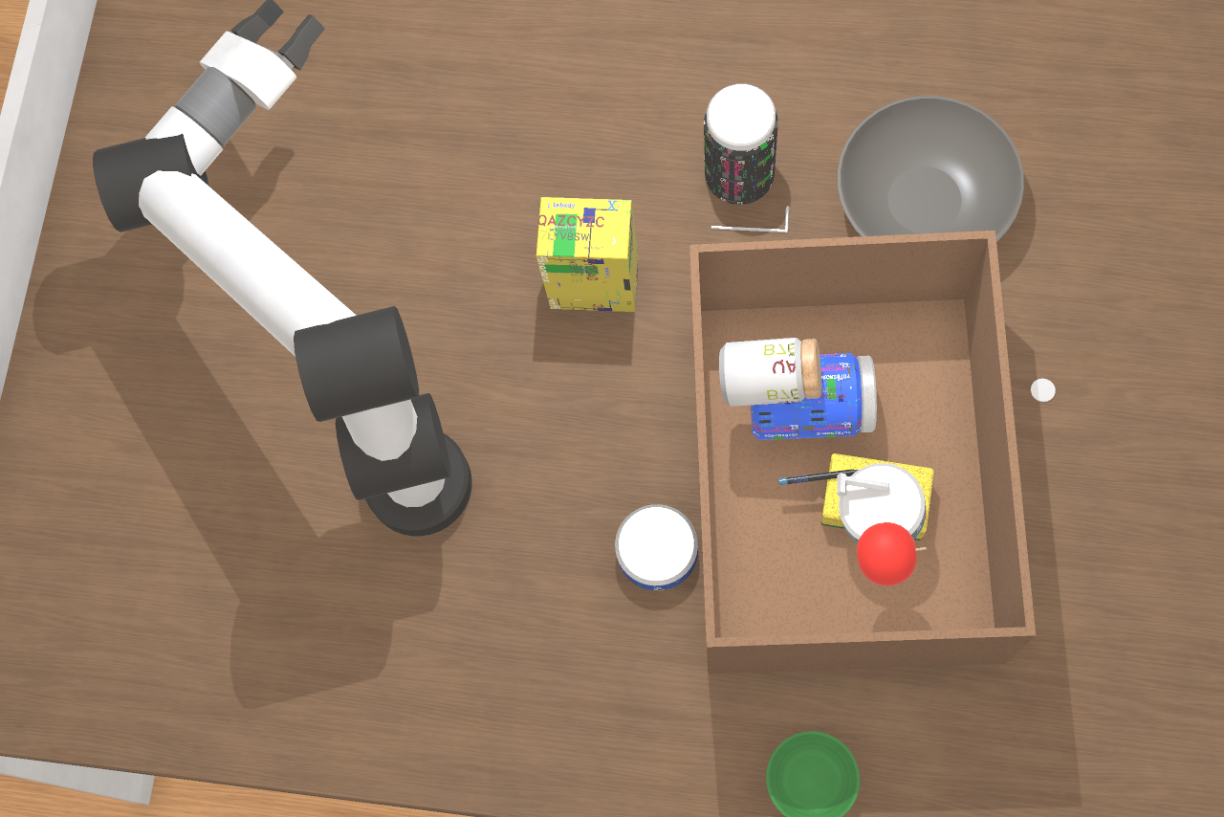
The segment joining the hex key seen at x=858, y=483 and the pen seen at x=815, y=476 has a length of 0.07m.
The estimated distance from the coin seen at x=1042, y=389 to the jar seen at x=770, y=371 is 0.33m.
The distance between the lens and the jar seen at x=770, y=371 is 1.64m.
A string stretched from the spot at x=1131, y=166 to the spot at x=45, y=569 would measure 1.25m.
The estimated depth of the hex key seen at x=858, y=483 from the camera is 1.66m.
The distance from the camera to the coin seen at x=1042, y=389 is 1.78m.
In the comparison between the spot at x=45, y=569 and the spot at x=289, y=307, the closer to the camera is the spot at x=289, y=307.
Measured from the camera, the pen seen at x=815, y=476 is 1.72m away.
